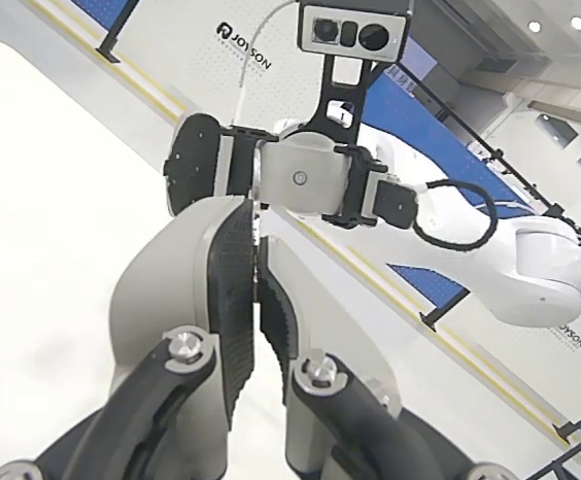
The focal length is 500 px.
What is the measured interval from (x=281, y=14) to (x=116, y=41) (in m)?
1.080

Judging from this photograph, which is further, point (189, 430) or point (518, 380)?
point (518, 380)

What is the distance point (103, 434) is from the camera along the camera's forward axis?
0.074 metres

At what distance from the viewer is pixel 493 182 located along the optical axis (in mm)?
3162

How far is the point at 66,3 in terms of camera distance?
303.1 cm

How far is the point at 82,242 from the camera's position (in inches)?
18.36

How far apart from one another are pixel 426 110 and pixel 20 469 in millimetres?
3194

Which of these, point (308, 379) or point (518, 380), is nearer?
point (308, 379)

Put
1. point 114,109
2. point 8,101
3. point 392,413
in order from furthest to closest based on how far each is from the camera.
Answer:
point 114,109
point 8,101
point 392,413

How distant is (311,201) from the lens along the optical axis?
30.1cm

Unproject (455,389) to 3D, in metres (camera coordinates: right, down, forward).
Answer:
(1.023, 0.928, 3.081)

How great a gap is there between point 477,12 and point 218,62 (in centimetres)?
473.7

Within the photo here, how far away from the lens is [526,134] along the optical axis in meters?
6.009

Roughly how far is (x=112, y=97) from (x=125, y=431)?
9.940ft

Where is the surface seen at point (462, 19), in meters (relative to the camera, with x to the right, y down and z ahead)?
(2.182, -2.811, 6.354)

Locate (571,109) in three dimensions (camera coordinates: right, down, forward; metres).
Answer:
(3.295, -1.529, 5.896)

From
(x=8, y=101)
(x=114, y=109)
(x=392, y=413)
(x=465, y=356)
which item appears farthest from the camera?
(x=465, y=356)

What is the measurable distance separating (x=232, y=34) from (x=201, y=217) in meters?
3.134

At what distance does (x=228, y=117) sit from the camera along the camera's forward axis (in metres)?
3.202

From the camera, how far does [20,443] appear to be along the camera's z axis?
0.284m

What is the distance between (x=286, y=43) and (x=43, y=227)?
277.5 centimetres

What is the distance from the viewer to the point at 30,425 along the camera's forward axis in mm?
296
